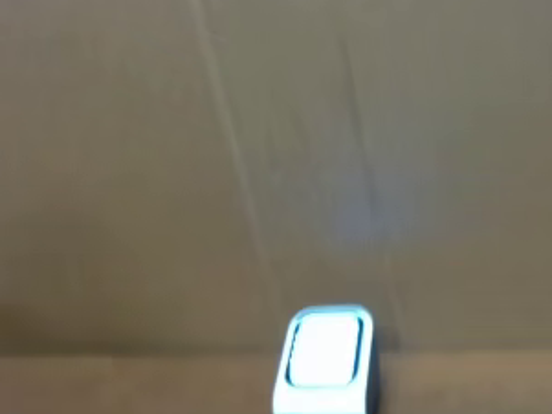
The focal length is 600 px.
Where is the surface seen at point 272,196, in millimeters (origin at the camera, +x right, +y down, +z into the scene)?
(-2, -10, 648)

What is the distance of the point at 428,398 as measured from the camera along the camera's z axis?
57.9 cm

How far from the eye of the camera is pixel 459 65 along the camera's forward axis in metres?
0.524

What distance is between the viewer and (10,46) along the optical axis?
2.255 feet

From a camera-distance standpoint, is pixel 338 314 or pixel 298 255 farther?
pixel 298 255

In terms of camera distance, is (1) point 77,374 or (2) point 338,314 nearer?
(2) point 338,314

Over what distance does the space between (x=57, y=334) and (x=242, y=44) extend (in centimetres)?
50.5

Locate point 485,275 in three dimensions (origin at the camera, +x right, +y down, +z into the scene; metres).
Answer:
(0.217, 0.071, 0.595)

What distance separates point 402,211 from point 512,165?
11.8 centimetres

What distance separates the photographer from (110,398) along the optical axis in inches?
28.59

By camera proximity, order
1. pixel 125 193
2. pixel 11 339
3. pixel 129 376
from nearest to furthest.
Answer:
1. pixel 125 193
2. pixel 129 376
3. pixel 11 339

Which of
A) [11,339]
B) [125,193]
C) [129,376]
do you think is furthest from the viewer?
[11,339]

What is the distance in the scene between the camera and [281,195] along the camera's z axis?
0.643 metres

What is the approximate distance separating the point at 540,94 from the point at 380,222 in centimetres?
20.0

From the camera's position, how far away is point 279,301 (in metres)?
0.700

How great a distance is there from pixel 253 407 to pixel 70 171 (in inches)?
13.70

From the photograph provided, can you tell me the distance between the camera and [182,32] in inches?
23.93

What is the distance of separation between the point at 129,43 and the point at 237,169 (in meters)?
0.167

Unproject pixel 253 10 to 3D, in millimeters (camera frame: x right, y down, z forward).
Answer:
(-19, -184, 572)

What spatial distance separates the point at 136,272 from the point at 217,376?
165 mm

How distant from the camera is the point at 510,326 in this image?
60.8 cm

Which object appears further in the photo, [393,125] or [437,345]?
[437,345]

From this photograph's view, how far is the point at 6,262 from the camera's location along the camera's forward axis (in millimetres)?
834
